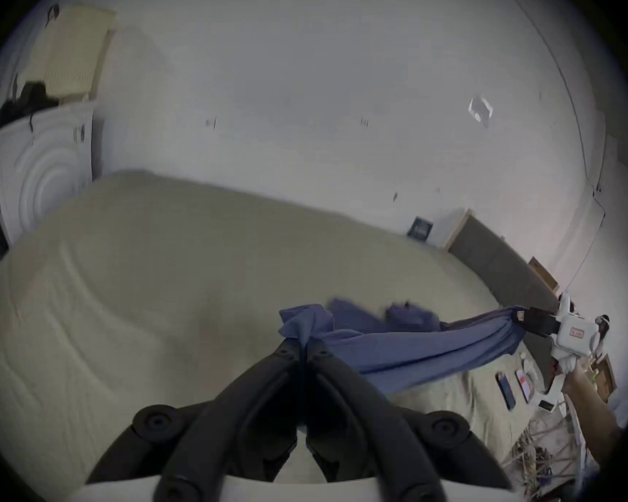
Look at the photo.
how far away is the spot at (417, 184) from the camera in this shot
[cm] 104.0 centimeters
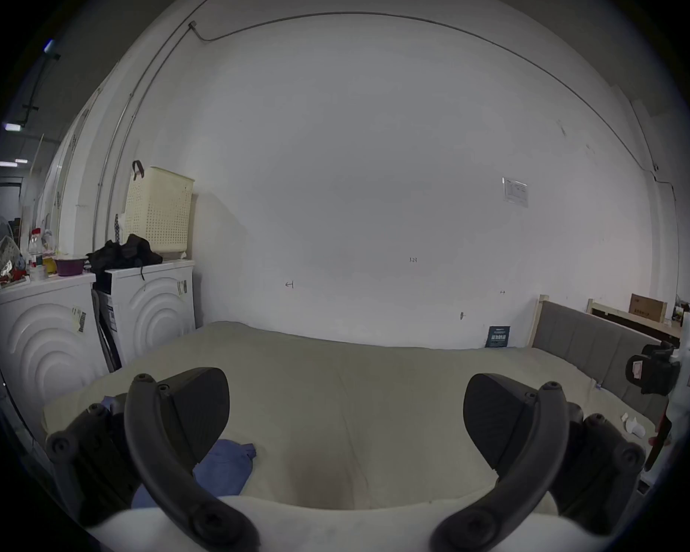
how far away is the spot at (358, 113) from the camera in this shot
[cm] 99.5 centimeters
